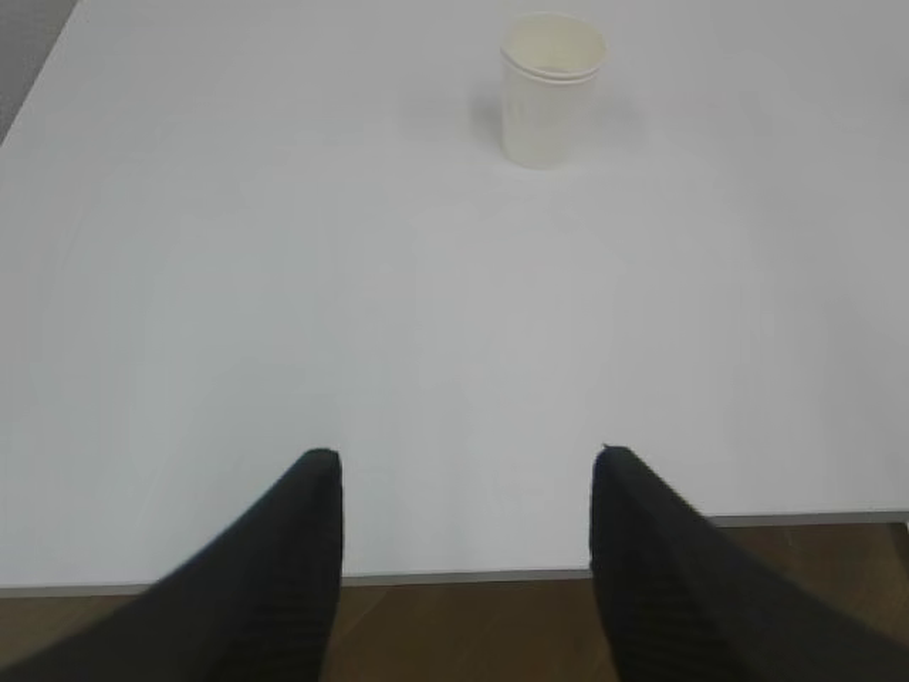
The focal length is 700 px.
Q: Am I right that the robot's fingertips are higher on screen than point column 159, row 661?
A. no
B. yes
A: B
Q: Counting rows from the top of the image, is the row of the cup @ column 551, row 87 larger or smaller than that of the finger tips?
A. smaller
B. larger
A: A
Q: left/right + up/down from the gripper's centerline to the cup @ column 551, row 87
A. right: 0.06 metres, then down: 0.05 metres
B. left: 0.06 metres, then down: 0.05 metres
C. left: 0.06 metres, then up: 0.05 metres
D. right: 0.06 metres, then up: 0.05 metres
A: D
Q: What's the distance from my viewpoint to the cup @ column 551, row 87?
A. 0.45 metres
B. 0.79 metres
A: A
